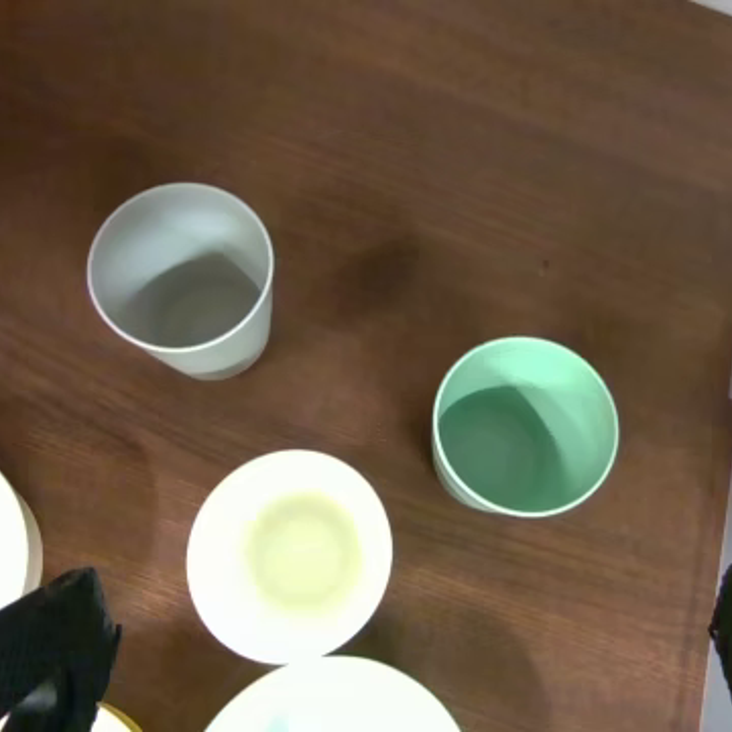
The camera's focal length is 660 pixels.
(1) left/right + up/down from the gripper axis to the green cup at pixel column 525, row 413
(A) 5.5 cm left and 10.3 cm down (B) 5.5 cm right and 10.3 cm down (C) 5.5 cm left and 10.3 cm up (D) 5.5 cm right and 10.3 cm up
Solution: B
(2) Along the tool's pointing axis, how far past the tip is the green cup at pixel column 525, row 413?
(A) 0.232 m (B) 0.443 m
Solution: A
